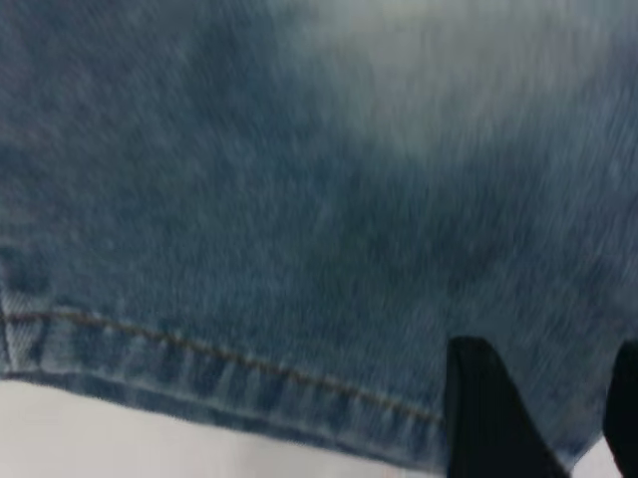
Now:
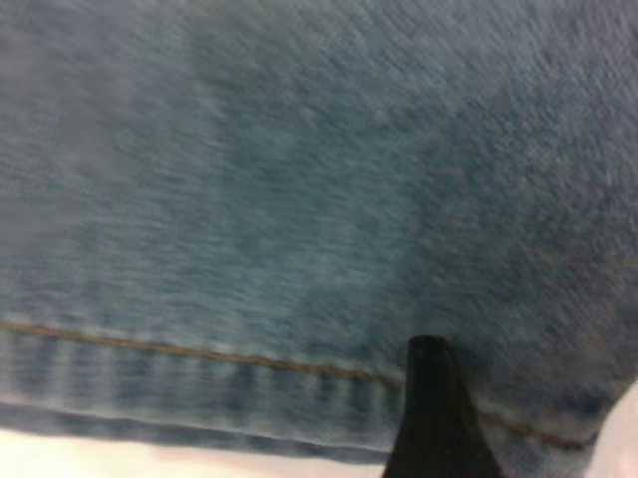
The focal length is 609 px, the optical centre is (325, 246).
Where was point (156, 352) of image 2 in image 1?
[288, 376]
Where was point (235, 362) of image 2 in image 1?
[338, 390]
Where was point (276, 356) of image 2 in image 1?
[365, 390]
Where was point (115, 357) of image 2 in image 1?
[258, 376]
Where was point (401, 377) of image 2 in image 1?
[449, 414]
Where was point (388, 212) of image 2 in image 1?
[462, 304]
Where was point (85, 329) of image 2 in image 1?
[245, 355]
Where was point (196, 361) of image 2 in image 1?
[313, 387]
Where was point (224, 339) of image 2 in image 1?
[336, 373]
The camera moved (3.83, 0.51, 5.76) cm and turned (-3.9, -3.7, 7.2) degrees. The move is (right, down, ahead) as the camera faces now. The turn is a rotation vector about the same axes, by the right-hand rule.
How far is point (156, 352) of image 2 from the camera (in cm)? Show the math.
Same point in image 1: (288, 376)
Lens distortion: small
Corrected for the turn = (288, 376) rotated by (3.9, 3.7, -7.2) degrees = (341, 334)
Shift in x = 341 - 156 = 185 px
Pixels from centre = 341 - 325 = 16 px
Depth = (focal length × move right - pixels from centre × move ahead) / shift = (609 × 3.83 - 16 × 5.76) / 185 = (2332.47 - 92.16) / 185 = 2240.31 / 185 = 12.1 cm
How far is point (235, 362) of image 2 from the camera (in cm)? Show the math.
Same point in image 1: (338, 390)
Lens distortion: small
Corrected for the turn = (338, 390) rotated by (3.9, 3.7, -7.2) degrees = (392, 342)
Shift in x = 392 - 235 = 157 px
Pixels from centre = 392 - 325 = 67 px
Depth = (focal length × move right - pixels from centre × move ahead) / shift = (609 × 3.83 - 67 × 5.76) / 157 = (2332.47 - 385.92) / 157 = 1946.55 / 157 = 12.4 cm
